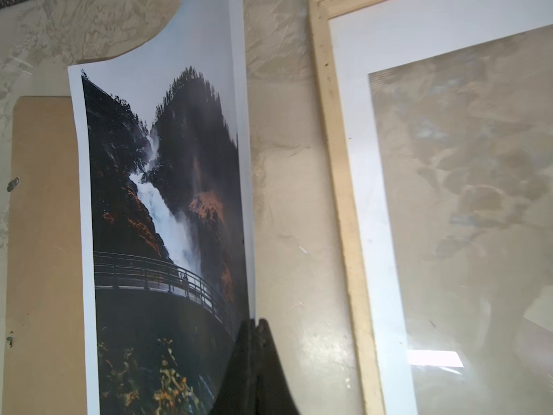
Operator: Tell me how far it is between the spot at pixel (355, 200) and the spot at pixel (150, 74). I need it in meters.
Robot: Approximately 0.239 m.
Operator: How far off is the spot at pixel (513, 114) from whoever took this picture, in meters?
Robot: The spot at pixel (513, 114) sits about 0.192 m away.
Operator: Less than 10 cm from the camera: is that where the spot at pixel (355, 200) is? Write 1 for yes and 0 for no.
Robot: 0
